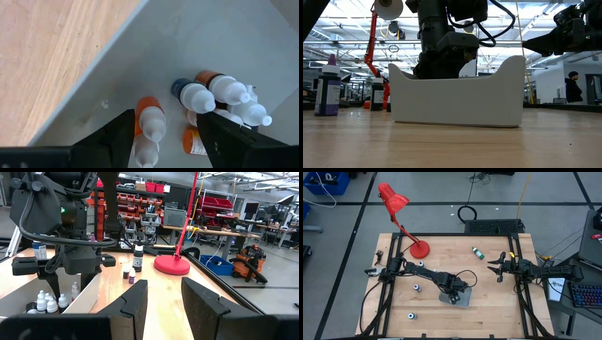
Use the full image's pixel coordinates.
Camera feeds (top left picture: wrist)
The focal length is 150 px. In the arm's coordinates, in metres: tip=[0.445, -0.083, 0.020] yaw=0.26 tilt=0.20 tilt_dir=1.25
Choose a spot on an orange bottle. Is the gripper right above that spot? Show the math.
Orange bottle: at (149, 118)
Spot straight below the gripper: (165, 111)
Gap right in the image ≈ -0.013 m
Gap up in the image ≈ 0.002 m
Image right, in the arm's axes = (cos(yaw), sin(yaw)) = (cos(0.26), sin(0.26)) = (0.966, 0.257)
Image up, in the arm's axes = (-sin(yaw), cos(yaw)) = (-0.257, 0.966)
Move = gap right · image right + gap up · image up = -0.013 · (0.966, 0.257) + 0.002 · (-0.257, 0.966) = (-0.013, -0.001) m
New position = tip + move = (0.445, -0.083) + (-0.013, -0.001) = (0.432, -0.084) m
Length of the move = √((-0.013)² + (-0.001)²) = 0.013 m
Lined up (within 0.02 m)? 0.013 < 0.02, so yes
